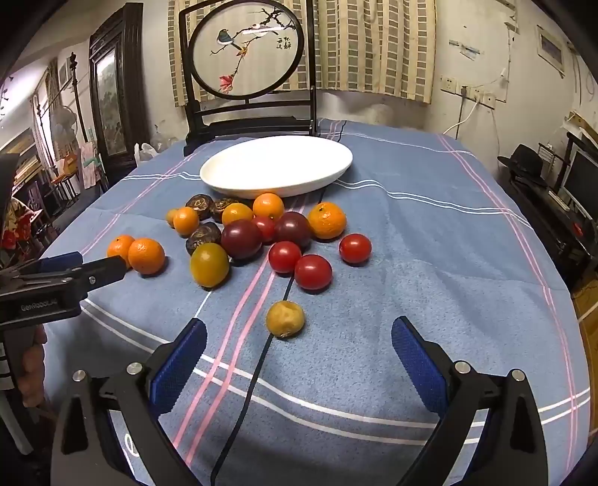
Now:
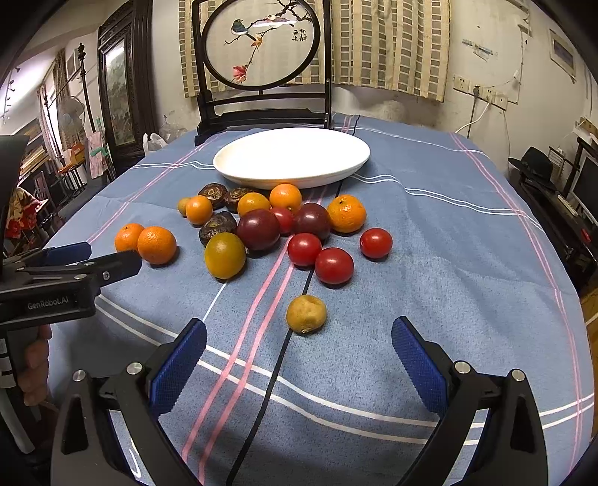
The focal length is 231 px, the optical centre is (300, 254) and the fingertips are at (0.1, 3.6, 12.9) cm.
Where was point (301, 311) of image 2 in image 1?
[279, 316]
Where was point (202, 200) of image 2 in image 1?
[189, 212]
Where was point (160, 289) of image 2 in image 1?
[150, 298]
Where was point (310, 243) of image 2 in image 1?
[289, 251]
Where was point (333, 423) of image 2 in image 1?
[313, 423]
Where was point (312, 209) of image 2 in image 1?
[292, 218]
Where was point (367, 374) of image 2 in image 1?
[345, 376]
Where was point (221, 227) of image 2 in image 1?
[206, 237]
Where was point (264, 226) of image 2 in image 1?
[246, 236]
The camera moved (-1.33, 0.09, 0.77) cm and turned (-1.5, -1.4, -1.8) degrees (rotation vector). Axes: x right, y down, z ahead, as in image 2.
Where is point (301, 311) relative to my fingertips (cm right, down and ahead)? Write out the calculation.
Same point in image 1: (279, 316)
Lens distortion: small
With the camera's turn undone = (279, 316) rotated by (1.5, 1.4, 1.8) degrees = (283, 309)
Parallax in x = 283 - 301 = -18 px
Pixels from centre = 283 - 300 = -17 px
Depth = (focal length * move right - pixels from centre * move ahead) / parallax = (231 * (-1.33) - (-17) * 0.77) / (-18) = (-307.23 - (-13.09)) / (-18) = -294.14 / (-18) = 16.3 cm
Right of the camera = (x - centre x) * depth / focal length = (301 - 300) * 16.3 / 231 = 0.1 cm
Down from the camera = (y - centre y) * depth / focal length = (311 - 254) * 16.3 / 231 = 4.0 cm
From the fingertips = (right, down, depth) - fingertips = (0.1, 4.0, 16.3) - (0.1, 3.6, 12.9) = (0.0, 0.4, 3.4) cm
Would the fingertips close on that exact spot? no
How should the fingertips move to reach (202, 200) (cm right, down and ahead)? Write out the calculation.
Same point in image 1: (189, 212)
Lens distortion: small
With the camera's turn undone = (189, 212) rotated by (1.5, 1.4, 1.8) degrees = (197, 203)
Parallax in x = 197 - 202 = -5 px, too small to triangulate
Depth ≈ 25.5 cm
Right of the camera ≈ -11.7 cm
Down from the camera ≈ -6.4 cm
From the fingertips = (right, down, depth) - fingertips = (-11.7, -6.4, 25.5) - (0.1, 3.6, 12.9) = (-11.8, -10.0, 12.6) cm
Would the fingertips close on that exact spot? no
